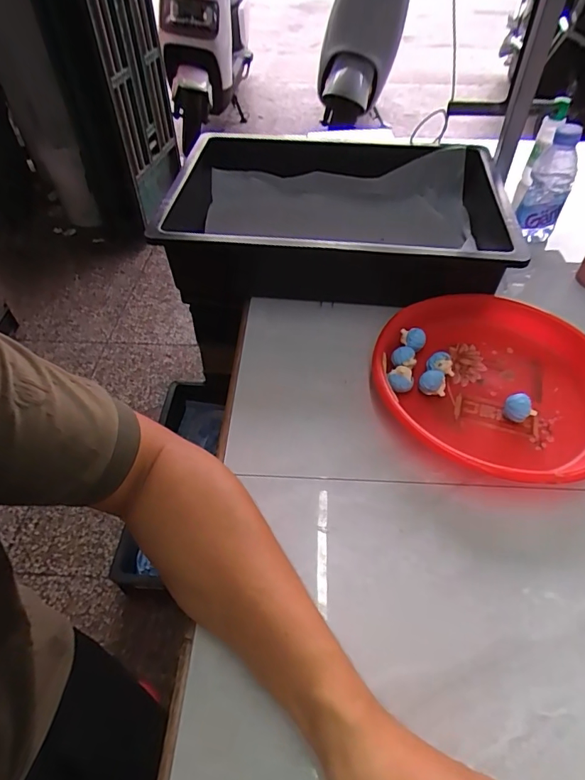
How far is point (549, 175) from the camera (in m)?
0.628
